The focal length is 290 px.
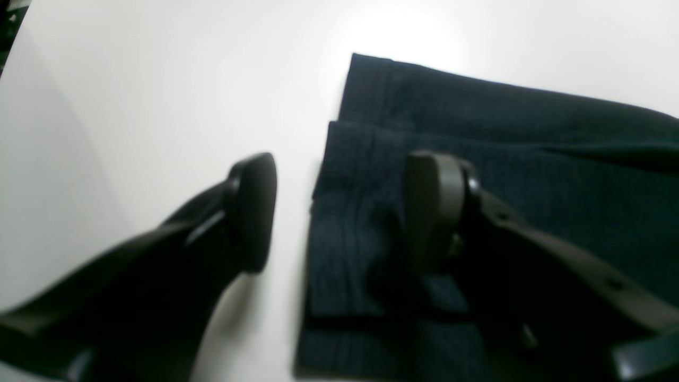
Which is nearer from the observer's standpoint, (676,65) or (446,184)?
(446,184)

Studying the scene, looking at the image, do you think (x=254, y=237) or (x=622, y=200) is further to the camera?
(x=622, y=200)

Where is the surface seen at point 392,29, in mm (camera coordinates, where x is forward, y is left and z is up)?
(164, -27, 94)

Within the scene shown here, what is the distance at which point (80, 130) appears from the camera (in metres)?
0.158

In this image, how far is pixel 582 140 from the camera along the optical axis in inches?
5.93

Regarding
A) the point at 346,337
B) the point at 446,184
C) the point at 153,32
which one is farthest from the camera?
the point at 153,32

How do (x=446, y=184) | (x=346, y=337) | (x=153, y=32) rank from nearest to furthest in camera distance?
1. (x=446, y=184)
2. (x=346, y=337)
3. (x=153, y=32)

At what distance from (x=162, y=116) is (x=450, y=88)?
0.157 m

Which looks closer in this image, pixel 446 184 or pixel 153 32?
pixel 446 184

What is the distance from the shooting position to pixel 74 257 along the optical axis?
14.5 cm

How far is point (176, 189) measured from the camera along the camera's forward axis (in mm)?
150

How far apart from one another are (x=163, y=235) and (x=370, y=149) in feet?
0.297

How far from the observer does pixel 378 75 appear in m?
0.151

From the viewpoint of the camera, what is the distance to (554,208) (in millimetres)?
133

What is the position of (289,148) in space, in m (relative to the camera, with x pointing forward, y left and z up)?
(0.152, 0.029, 0.024)

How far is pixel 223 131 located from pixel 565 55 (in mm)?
194

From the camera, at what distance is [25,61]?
16.7 centimetres

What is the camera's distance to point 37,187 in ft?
0.501

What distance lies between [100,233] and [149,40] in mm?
112

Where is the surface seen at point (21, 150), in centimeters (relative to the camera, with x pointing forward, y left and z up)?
(15.7, 18.1, 2.4)

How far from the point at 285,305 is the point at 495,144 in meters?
0.131

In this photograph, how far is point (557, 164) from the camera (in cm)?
14.3

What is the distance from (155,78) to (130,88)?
0.015 metres
